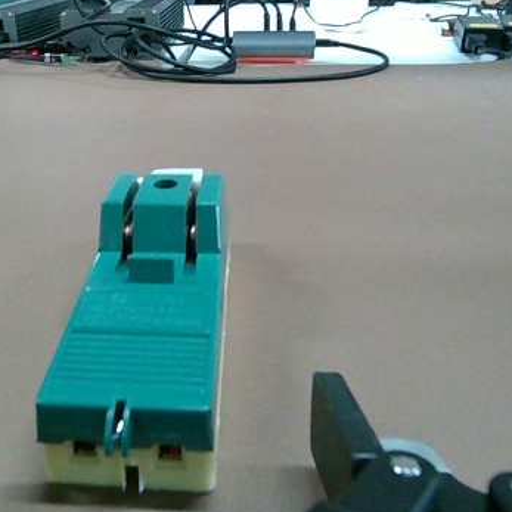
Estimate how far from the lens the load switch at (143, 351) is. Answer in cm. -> 15.1 centimetres
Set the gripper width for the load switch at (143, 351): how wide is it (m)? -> 0.044 metres
